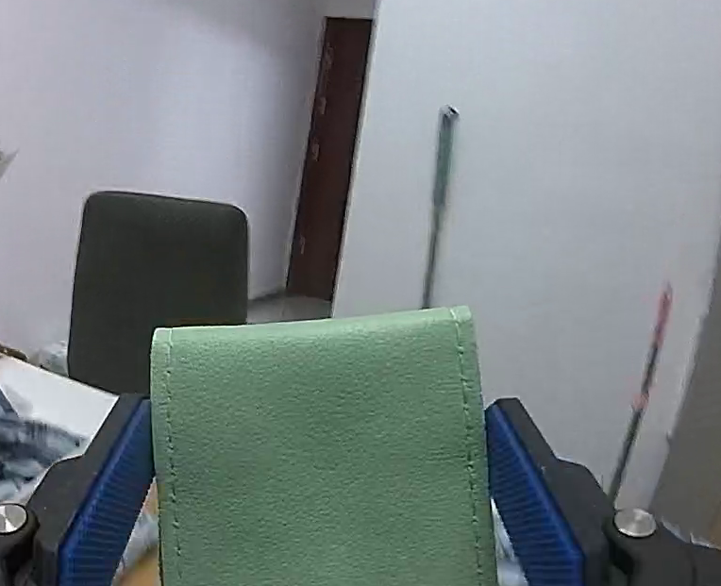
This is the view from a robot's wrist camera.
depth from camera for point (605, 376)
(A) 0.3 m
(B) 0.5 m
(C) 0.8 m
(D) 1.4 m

(D)

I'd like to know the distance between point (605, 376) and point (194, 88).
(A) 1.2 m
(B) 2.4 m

(B)

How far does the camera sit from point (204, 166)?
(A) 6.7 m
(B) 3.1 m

(B)

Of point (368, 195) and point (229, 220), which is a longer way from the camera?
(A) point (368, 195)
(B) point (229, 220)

(A)

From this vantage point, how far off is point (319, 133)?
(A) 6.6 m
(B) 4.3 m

(B)

